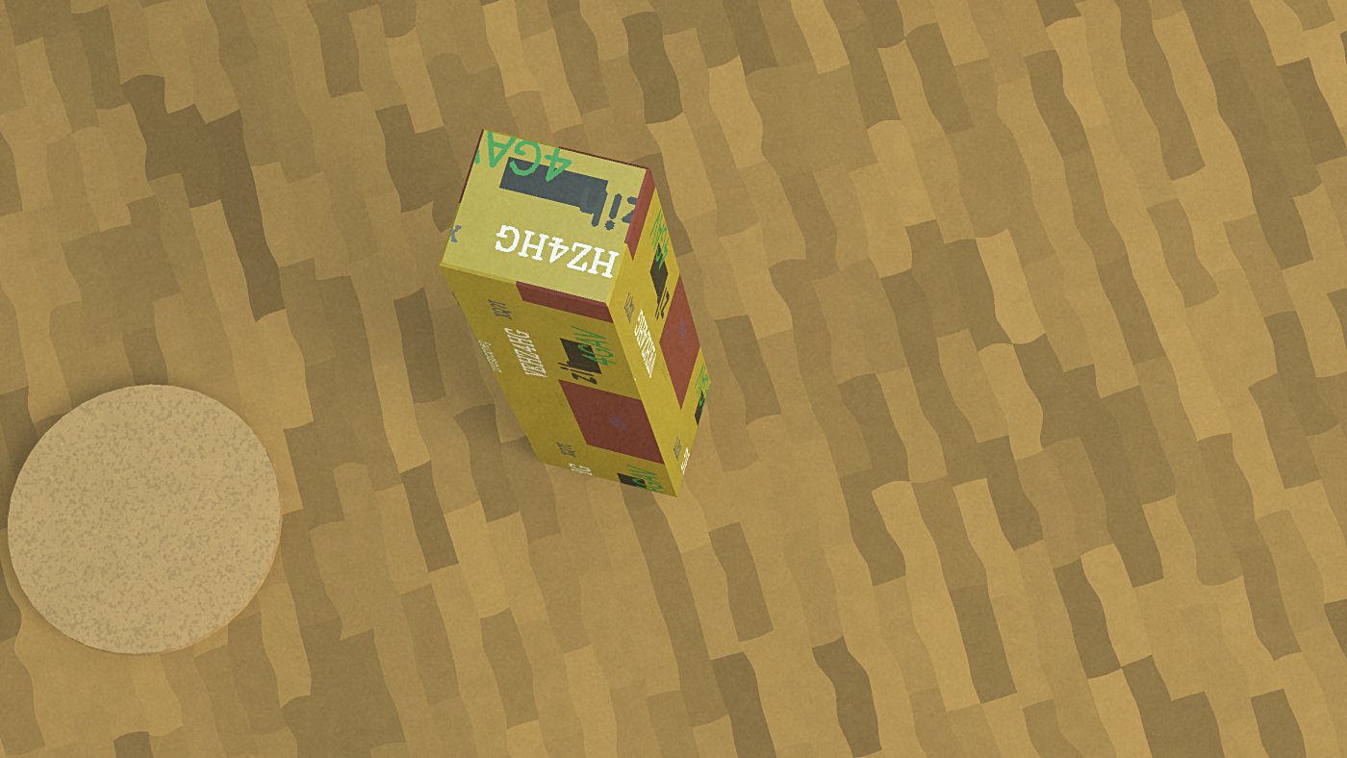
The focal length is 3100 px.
The camera sees the surface at [48, 615] at a depth of 97 cm.
Of the two, the coaster at [144, 520] and the box at [579, 309], the farther is the coaster.
Relative to the camera, the surface at [151, 508] sits at a depth of 97 cm.
The depth of the surface at [518, 37] is 101 cm.
